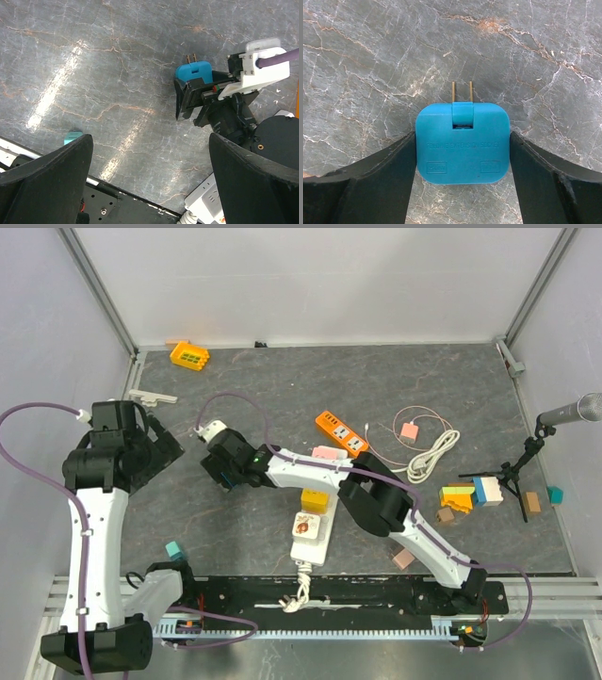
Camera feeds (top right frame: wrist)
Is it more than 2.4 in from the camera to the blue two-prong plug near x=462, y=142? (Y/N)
Y

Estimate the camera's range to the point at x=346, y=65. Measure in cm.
Around 15.3 cm

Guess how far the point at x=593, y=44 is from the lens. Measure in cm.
Around 14.4 cm

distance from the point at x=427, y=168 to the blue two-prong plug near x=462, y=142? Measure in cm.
Around 2.9 cm

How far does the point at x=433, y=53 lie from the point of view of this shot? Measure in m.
Around 0.150 m

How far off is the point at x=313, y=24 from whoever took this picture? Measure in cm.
Around 15.2 cm

